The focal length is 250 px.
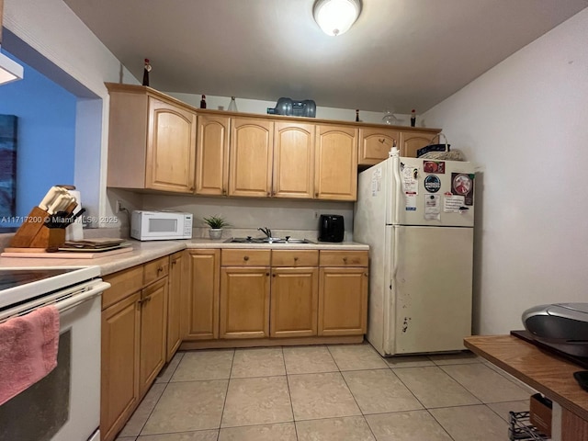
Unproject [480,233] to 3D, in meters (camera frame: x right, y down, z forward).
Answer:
(1.60, 0.11, 2.13)

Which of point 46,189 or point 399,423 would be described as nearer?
point 399,423

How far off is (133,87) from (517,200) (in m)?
3.06

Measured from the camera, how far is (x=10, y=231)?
4.33 ft

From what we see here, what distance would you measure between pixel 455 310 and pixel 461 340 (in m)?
0.27

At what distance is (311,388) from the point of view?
5.39 feet

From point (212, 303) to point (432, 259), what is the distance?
1.85m

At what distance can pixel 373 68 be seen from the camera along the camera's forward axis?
209 centimetres

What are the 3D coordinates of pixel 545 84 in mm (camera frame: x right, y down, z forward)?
(1687, -910, 1662)

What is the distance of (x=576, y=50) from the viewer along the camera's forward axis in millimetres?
1506

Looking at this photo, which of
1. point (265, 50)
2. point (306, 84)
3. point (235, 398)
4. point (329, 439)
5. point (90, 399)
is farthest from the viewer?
point (306, 84)

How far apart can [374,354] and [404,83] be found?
2.44 meters

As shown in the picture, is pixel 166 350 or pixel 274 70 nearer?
pixel 166 350

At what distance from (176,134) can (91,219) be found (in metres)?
0.95

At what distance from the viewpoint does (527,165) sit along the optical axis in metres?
1.76

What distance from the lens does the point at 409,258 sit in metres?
1.97

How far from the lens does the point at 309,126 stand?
247 centimetres

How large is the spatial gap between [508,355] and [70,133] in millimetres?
3008

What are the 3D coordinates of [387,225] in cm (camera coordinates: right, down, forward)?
(75, 4, 200)

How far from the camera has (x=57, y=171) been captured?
2.03 meters

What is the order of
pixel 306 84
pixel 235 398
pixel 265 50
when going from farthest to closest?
pixel 306 84 > pixel 265 50 > pixel 235 398

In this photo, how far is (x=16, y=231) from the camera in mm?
1334

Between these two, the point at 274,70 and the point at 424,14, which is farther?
the point at 274,70
